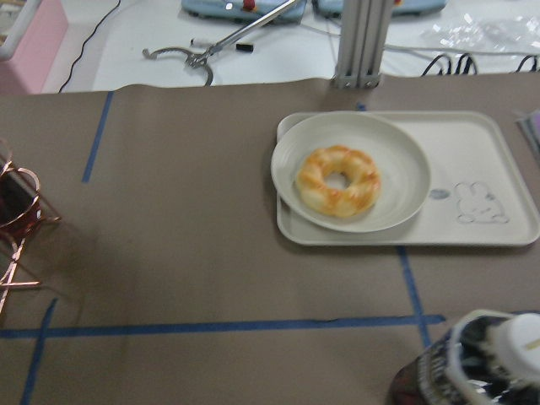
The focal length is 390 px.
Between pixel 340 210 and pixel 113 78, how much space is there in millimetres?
616

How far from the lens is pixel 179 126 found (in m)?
0.589

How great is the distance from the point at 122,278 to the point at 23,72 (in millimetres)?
538

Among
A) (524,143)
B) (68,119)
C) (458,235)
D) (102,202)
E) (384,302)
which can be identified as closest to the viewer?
(384,302)

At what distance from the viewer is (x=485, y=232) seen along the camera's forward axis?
0.468 m

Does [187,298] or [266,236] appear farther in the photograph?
[266,236]

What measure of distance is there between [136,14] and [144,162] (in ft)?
2.006

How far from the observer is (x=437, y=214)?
19.05 inches

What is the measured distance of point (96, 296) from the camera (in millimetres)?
441

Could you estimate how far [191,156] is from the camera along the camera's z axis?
1.817 feet

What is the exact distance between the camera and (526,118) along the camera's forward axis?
1.870 feet

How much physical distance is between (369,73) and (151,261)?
42.1cm

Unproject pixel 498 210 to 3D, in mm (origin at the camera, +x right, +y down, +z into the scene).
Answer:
(282, 7, 485)

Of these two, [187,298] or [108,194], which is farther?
[108,194]

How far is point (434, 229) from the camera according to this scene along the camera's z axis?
47.2cm

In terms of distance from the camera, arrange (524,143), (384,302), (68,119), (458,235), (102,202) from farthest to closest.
(68,119)
(524,143)
(102,202)
(458,235)
(384,302)

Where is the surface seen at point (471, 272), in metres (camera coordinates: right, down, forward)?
(0.226, 0.076, 0.442)

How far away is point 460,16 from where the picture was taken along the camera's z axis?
912 millimetres

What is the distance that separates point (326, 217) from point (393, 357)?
16.9 centimetres

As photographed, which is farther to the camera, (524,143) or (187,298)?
(524,143)

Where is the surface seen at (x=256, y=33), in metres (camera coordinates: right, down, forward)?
(-0.031, -0.396, 0.906)

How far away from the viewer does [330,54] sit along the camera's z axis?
2.785 feet

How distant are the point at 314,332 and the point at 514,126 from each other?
42.4 cm
